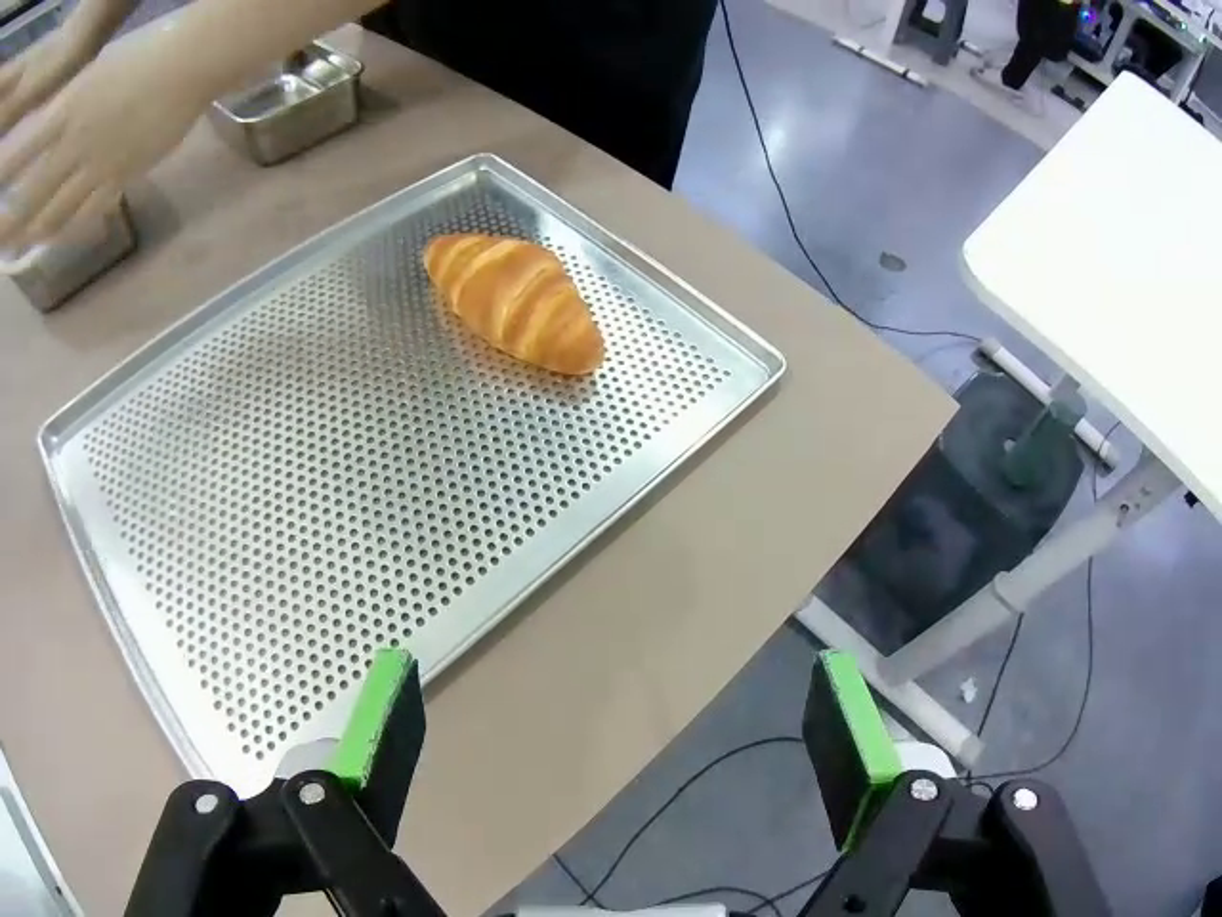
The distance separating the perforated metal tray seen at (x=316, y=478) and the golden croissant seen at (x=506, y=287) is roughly 154 mm.
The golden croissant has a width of 65 mm.
